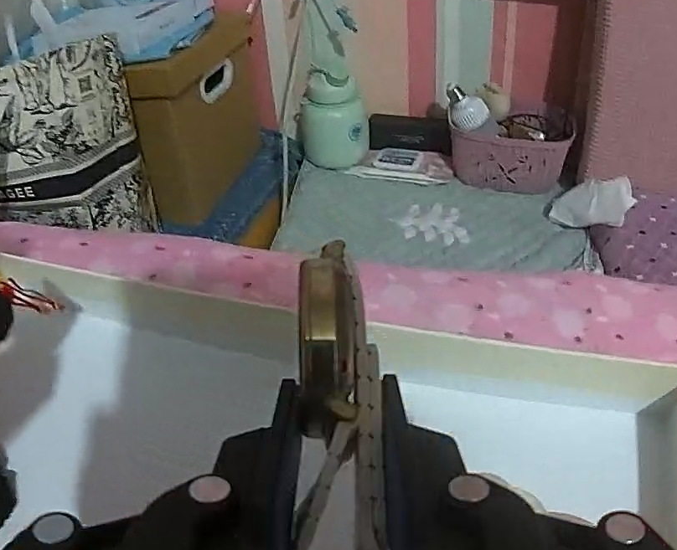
How far back from the round brown pendant at (330, 327) is the spot at pixel (138, 140) along the optical axis in cm? Roughly is fine.
55 cm
How far back from the spot at pixel (274, 505) is the spot at pixel (394, 126) along the optical axis in cm? Roughly is fine.
77 cm
How far back from the spot at pixel (605, 120) is the spot at pixel (495, 192) along the optical axis in cm? Roughly is fine.
14 cm
How far back from the spot at pixel (565, 498) is the spot at pixel (542, 34) along the optical axis in cm? Roughly is fine.
55 cm
